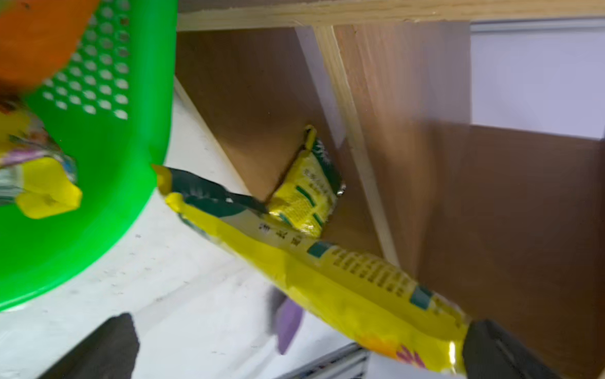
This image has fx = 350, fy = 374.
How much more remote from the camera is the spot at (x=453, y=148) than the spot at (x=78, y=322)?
~13.5 cm
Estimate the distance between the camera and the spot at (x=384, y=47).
~20.3 cm
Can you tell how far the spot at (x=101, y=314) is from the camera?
~27.8 cm
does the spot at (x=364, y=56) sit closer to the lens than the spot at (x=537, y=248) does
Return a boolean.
true
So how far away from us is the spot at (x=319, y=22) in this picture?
~15.4 cm
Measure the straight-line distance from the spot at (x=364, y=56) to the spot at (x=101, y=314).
~26.0 cm
